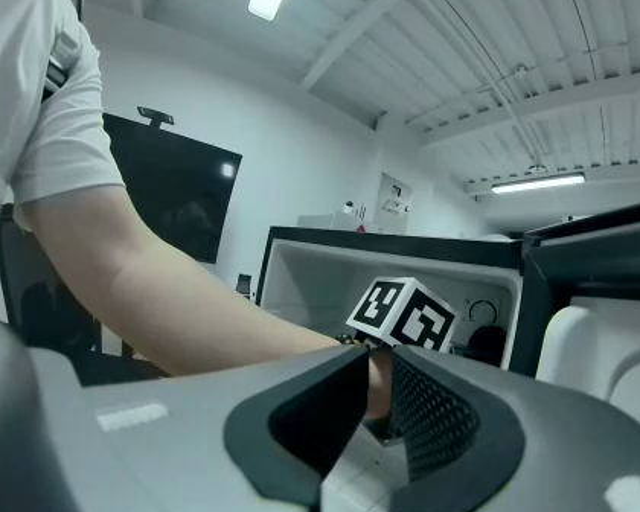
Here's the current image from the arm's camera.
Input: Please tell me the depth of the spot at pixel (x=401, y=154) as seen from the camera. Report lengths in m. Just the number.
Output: 2.320
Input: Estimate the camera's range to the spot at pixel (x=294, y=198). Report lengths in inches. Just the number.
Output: 79.9
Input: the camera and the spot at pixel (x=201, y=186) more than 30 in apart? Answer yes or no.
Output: yes
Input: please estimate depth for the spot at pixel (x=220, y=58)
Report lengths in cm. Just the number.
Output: 161.5
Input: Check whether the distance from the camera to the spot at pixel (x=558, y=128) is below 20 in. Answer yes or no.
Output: no
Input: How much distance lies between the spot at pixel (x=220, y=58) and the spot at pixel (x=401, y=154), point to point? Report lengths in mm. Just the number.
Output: 2054
